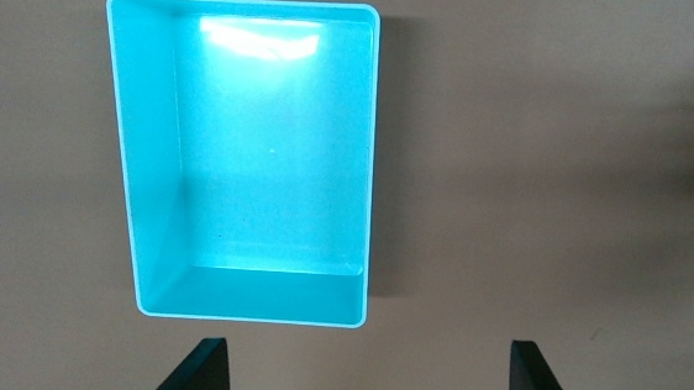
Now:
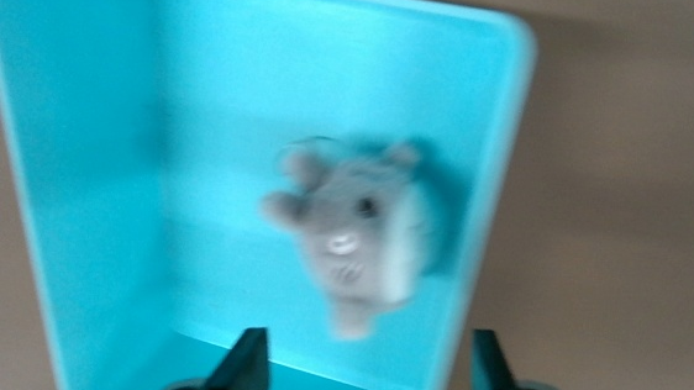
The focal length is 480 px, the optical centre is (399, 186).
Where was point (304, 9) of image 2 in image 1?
[262, 31]
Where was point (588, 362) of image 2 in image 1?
[457, 217]
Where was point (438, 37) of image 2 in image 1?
[338, 37]
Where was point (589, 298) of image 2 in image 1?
[447, 174]
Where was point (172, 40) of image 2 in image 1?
[182, 59]
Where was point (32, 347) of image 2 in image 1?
[68, 313]
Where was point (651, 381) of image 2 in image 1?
[494, 221]
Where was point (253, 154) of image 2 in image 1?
[238, 122]
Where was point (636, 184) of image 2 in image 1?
[454, 100]
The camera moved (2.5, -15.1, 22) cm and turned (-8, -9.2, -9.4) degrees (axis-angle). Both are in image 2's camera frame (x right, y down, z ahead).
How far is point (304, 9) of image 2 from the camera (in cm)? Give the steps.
In image 1: (262, 31)
Lens distortion: small
Without the rotation = (262, 31) rotated by (8, 9.2, 9.4) degrees = (370, -56)
Parallax in x = 370 - 304 = 66 px
Pixels from centre = 370 - 399 = -29 px
Depth = (focal length * move right - pixels from centre * move ahead) / parallax = (480 * 2.5 - (-29) * 22) / 66 = (1200 - (-638)) / 66 = 1838 / 66 = 27.8 cm
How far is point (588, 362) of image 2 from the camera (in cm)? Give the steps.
In image 1: (457, 217)
Lens distortion: small
Without the rotation = (457, 217) rotated by (8, 9.2, 9.4) degrees = (537, 166)
Parallax in y = 166 - 362 = -196 px
Pixels from centre = 166 - 186 = -20 px
Depth = (focal length * move down - pixels from centre * move ahead) / parallax = (480 * (-15.1) - (-20) * 22) / (-196) = (-7248 - (-440)) / (-196) = -6808 / (-196) = 34.7 cm
